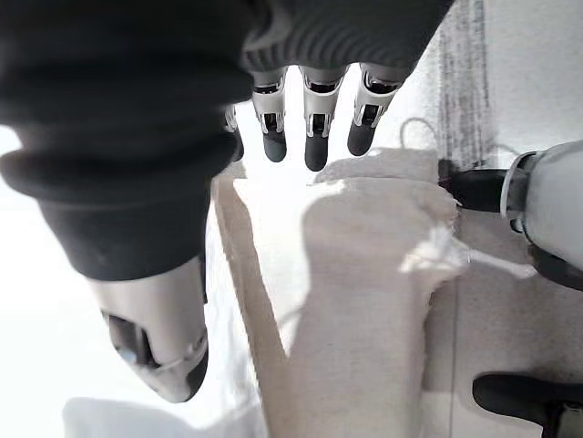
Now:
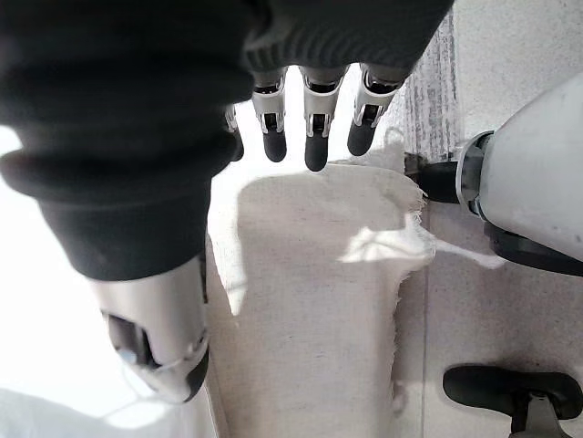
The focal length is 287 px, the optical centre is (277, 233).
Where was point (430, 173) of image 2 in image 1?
[462, 181]
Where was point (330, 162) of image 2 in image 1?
[365, 176]
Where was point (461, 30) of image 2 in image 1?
[493, 37]
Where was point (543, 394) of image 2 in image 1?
[577, 406]
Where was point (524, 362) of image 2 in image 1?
[557, 372]
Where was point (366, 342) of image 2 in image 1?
[399, 350]
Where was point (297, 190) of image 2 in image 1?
[334, 203]
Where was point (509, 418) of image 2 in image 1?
[540, 428]
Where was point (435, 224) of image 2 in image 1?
[467, 232]
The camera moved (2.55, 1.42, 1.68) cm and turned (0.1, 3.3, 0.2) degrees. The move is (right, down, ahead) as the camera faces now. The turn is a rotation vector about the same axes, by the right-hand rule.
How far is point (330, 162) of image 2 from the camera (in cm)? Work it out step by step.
Same point in image 1: (365, 176)
Lens distortion: small
Without the rotation = (365, 176) rotated by (-0.1, -3.3, -0.2) degrees = (347, 177)
Shift in x = 347 − 330 = 17 px
Pixels from centre = 347 − 277 = 70 px
Depth = (focal length × move right − pixels from centre × move ahead) / shift = (287 × 2.55 − 70 × 1.68) / 17 = (731.85 − 117.6) / 17 = 614.25 / 17 = 36.1 cm
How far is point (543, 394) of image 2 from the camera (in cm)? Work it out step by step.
Same point in image 1: (577, 406)
Lens distortion: too large to triangulate
Estimated depth ≈ 50.2 cm
